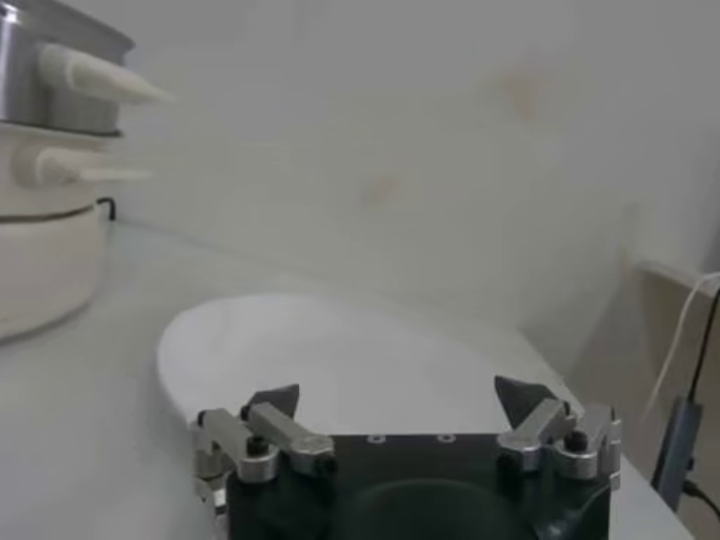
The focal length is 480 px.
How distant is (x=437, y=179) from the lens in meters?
0.688

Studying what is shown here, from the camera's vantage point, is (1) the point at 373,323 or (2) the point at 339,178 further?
(2) the point at 339,178

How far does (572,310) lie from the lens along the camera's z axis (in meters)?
0.725

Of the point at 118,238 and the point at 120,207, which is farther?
the point at 120,207

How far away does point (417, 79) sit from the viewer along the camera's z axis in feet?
2.167

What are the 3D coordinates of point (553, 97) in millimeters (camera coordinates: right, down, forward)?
(269, -239, 662)

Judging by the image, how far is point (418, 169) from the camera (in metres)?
0.685

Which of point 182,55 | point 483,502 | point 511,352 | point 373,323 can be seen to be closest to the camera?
point 483,502

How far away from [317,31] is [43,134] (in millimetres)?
450

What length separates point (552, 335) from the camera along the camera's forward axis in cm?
73.4

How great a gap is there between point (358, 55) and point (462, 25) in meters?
0.145

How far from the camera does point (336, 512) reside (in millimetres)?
129

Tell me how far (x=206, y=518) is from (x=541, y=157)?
621mm

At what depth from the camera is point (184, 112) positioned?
681 millimetres

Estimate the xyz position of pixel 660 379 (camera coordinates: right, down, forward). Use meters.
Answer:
(0.474, 0.172, 0.735)

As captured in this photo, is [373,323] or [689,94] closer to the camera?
[373,323]

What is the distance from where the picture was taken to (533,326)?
2.398 ft

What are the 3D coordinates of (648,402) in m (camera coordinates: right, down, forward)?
(0.464, 0.213, 0.749)

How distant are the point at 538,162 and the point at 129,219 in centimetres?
59.1

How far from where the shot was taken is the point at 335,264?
0.714 m

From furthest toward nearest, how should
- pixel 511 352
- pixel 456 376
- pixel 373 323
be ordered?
pixel 511 352
pixel 373 323
pixel 456 376

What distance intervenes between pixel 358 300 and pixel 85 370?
1.220 ft

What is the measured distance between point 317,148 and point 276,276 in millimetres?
188
